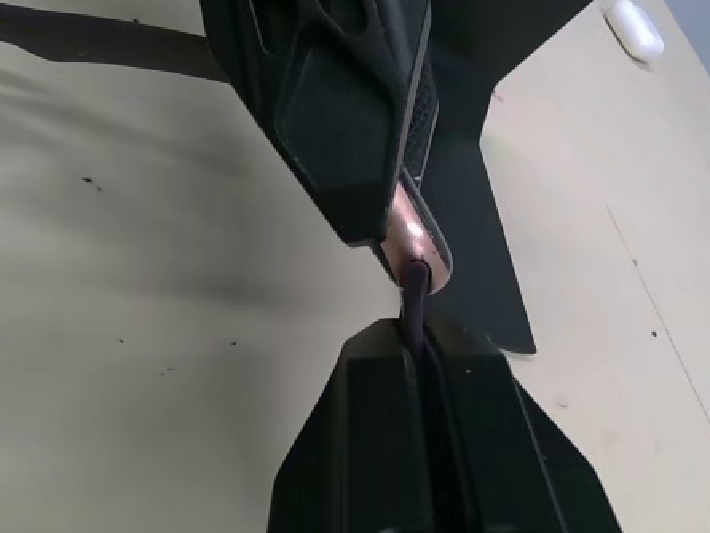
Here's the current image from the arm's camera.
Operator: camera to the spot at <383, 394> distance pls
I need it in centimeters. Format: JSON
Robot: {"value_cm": 7.2}
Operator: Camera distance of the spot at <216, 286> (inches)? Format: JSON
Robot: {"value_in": 5.9}
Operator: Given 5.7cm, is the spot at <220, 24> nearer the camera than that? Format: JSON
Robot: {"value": false}
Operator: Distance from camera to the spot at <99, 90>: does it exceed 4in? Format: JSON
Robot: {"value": true}
